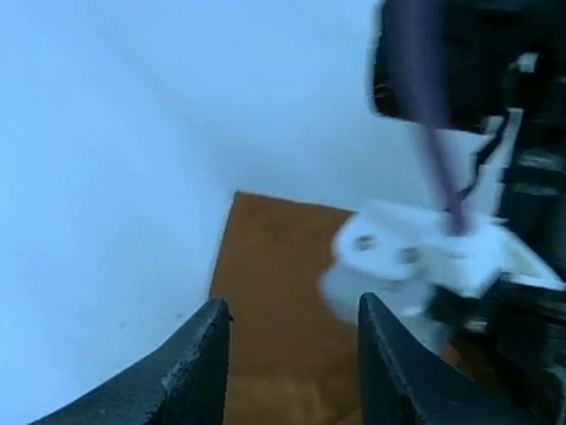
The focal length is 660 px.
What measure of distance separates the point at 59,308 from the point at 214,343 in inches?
9.58

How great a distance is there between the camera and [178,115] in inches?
17.38

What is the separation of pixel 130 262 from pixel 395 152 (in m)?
0.20

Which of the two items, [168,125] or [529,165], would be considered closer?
[529,165]

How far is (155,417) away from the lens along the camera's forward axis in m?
0.08

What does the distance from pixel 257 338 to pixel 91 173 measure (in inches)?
5.69

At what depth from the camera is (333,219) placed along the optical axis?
406 millimetres

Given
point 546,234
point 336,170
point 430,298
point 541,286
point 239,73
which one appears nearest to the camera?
point 430,298

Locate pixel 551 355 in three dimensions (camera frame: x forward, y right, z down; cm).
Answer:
(23.3, 9.7, 5.1)

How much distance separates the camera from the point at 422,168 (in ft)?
1.47

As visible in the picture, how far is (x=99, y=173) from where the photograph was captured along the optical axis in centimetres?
39.9

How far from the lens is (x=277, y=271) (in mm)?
377

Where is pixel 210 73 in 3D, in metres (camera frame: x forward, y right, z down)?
(0.472, -0.051, -0.099)

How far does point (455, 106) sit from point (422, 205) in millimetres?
155

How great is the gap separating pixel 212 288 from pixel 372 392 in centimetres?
25.2

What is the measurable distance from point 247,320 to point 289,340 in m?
0.03

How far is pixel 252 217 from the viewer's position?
397 mm

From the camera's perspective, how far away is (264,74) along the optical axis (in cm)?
48.1

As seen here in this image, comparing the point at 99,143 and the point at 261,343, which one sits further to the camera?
the point at 99,143

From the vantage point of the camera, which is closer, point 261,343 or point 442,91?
point 442,91

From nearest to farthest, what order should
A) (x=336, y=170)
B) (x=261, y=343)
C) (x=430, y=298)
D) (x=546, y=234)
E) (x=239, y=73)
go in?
(x=430, y=298), (x=546, y=234), (x=261, y=343), (x=336, y=170), (x=239, y=73)

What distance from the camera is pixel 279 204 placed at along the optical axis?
1.335ft

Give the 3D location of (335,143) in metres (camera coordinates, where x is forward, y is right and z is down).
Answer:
(0.449, 0.035, -0.047)
